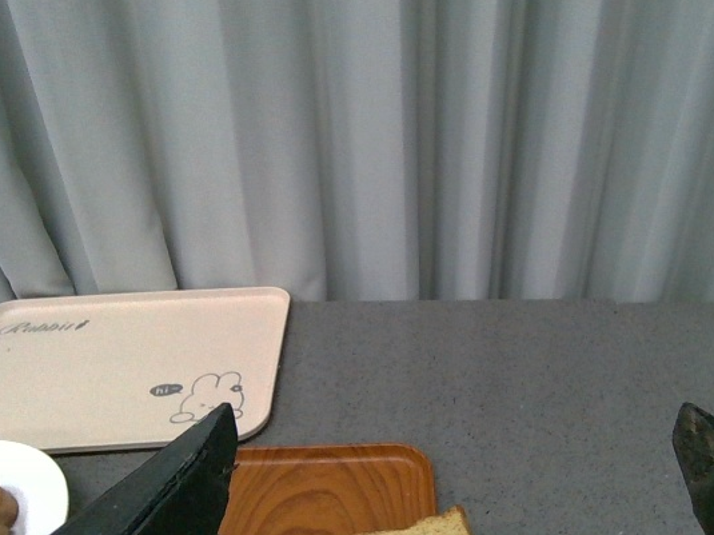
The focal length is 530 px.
The lateral shift required before the jaws line up with the orange tray at (300, 498) is 8.9 cm to the left.
In the eye-in-hand camera, the up/down gap between the gripper's aim and the orange tray at (300, 498) is 28.2 cm down.
